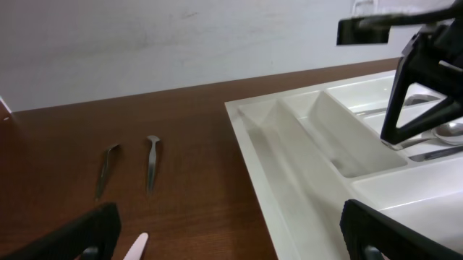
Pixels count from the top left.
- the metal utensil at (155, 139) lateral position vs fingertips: left by 0.141m
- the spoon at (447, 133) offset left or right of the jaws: right by 0.322m
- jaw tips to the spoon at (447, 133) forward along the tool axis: 0.241m
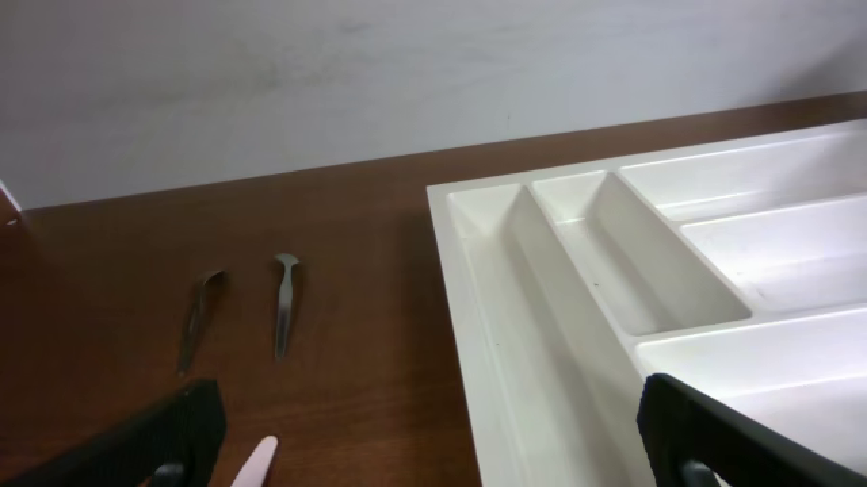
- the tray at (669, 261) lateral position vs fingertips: right by 0.179m
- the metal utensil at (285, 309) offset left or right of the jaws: left by 0.126m
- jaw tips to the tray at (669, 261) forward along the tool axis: 0.225m
